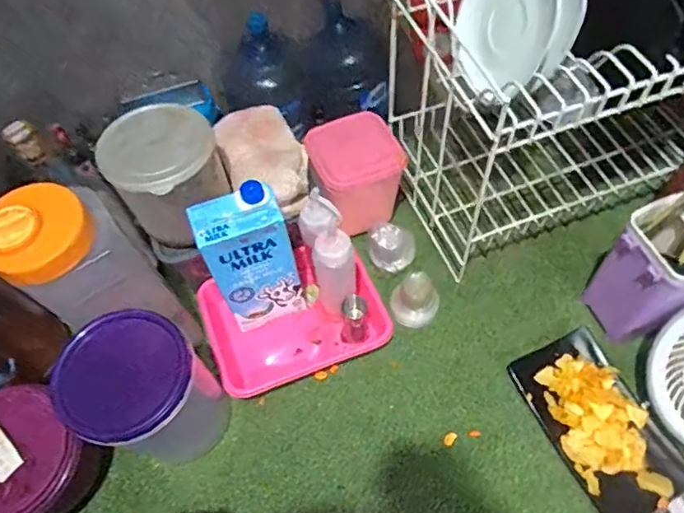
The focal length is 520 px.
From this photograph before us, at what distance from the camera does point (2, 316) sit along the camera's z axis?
2.049ft

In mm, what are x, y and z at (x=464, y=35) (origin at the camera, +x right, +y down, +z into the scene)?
(140, -246, 612)

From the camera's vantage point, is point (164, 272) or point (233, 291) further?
point (164, 272)

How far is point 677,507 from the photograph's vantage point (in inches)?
58.29

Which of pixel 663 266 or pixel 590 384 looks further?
pixel 590 384

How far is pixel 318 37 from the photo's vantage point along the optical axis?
1806 millimetres

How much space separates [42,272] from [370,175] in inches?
15.82

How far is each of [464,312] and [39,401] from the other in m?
0.519

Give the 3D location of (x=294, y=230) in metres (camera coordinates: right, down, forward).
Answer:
(-0.060, -0.030, 0.679)

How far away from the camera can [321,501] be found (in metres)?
0.578

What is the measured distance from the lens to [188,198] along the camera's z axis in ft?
1.953

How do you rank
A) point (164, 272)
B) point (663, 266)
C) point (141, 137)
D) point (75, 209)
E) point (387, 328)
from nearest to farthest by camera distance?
point (75, 209) → point (663, 266) → point (141, 137) → point (387, 328) → point (164, 272)

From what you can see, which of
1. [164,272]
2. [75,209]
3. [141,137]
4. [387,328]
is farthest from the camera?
[164,272]

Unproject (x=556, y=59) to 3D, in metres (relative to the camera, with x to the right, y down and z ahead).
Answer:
(0.214, -0.193, 0.531)

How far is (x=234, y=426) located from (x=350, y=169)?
0.360 m

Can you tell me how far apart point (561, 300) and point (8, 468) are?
0.679 metres

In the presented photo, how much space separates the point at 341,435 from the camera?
2.030 feet

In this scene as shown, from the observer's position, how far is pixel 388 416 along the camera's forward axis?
626 mm

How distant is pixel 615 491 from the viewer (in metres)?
0.550

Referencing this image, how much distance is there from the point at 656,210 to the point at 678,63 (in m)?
0.145

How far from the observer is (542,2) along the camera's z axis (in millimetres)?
524

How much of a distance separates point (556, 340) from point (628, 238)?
17.2 cm

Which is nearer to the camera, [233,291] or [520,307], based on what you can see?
[233,291]
